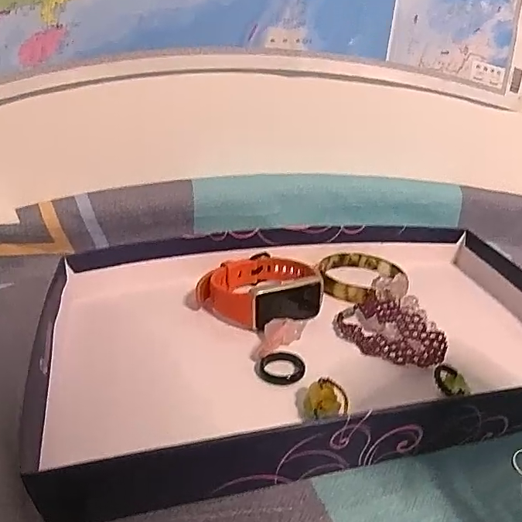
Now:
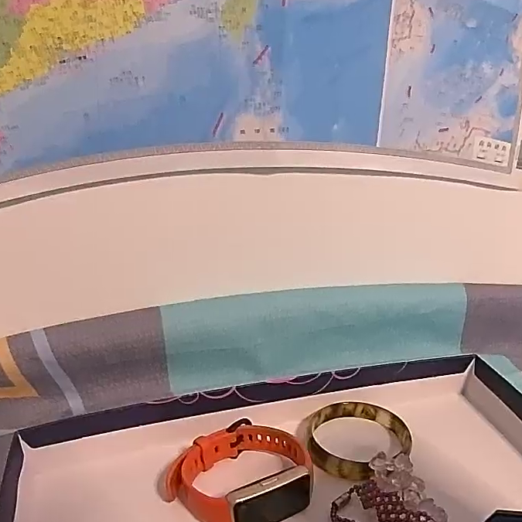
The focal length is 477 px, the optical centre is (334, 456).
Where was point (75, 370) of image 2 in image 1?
[112, 228]
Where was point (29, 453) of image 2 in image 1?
[72, 277]
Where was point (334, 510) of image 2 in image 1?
[340, 318]
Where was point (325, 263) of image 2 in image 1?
[337, 154]
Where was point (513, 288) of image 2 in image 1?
[505, 195]
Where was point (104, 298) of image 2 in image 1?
[142, 170]
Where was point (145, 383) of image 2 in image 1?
hidden
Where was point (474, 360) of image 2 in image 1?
[465, 233]
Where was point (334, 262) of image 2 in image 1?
[345, 154]
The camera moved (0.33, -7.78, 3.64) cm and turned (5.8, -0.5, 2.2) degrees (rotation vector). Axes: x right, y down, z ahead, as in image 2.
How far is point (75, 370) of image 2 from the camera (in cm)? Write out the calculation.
In image 1: (112, 228)
Lens distortion: too large to triangulate
Estimated depth ~ 29.0 cm
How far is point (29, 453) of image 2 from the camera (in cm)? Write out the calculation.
In image 1: (72, 277)
Lens distortion: too large to triangulate
Estimated depth ~ 22.4 cm
